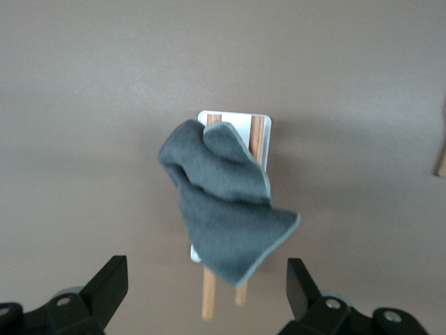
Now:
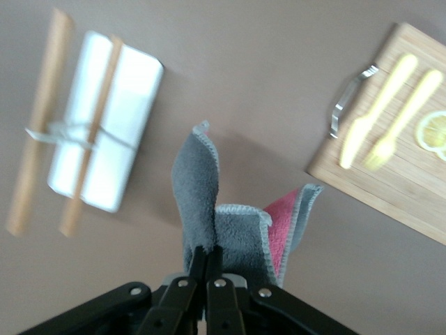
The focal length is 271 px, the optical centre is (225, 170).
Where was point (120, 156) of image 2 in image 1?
hidden
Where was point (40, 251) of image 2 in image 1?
[193, 318]
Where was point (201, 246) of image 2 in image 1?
moved
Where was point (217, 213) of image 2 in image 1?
moved
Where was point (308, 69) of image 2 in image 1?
[412, 76]
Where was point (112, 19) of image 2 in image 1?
[215, 93]
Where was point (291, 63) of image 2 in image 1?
[393, 76]
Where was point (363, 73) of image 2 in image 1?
out of view
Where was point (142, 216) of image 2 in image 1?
[281, 261]
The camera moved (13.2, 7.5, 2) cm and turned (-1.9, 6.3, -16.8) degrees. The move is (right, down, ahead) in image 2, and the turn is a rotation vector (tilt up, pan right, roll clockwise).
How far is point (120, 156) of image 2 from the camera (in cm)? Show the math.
In image 1: hidden, so can't triangulate
Depth by eye ~ 40.3 cm
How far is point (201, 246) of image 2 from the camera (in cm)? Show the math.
In image 1: it moved, so can't triangulate
Depth by eye ~ 15.7 cm
